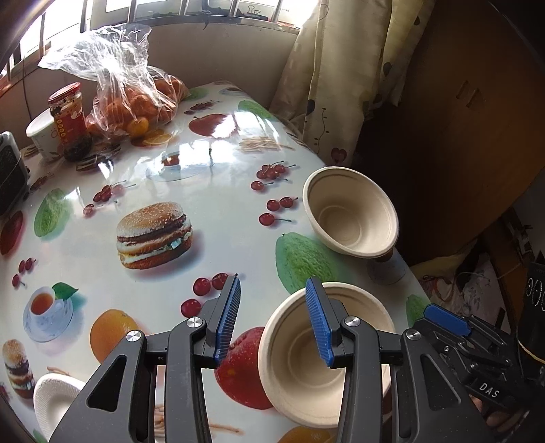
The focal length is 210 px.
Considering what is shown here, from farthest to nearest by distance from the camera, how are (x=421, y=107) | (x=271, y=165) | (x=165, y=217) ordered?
(x=421, y=107) > (x=271, y=165) > (x=165, y=217)

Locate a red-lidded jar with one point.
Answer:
(68,119)

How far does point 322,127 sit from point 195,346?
20.70 inches

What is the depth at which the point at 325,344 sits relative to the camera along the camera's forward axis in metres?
0.072

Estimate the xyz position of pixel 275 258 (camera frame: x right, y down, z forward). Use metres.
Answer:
(0.004, 0.033, 0.236)

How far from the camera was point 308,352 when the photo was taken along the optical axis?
18.2 cm

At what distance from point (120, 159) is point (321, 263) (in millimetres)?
340

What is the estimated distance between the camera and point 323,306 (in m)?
0.090

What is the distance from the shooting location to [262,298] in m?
0.207

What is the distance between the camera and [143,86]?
0.848 feet

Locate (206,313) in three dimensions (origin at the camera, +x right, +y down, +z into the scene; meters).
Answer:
(-0.029, 0.038, 0.085)

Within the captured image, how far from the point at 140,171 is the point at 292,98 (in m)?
0.547

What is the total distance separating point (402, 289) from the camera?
245 millimetres

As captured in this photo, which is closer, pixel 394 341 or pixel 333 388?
pixel 394 341

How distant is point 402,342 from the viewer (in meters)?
0.062

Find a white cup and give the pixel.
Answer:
[41, 136]

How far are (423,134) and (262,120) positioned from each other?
27.20 inches

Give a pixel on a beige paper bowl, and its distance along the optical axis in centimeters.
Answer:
(300, 371), 16.9 centimeters

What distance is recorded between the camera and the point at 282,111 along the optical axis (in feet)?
2.096

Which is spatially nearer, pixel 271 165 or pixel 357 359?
pixel 357 359
